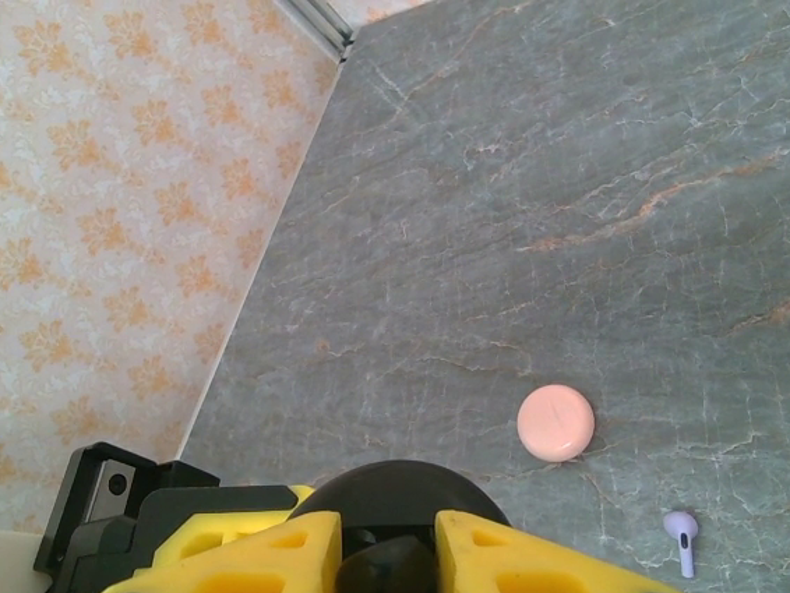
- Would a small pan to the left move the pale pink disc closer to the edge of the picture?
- Yes.
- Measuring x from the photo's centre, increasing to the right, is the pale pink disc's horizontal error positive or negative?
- Positive.
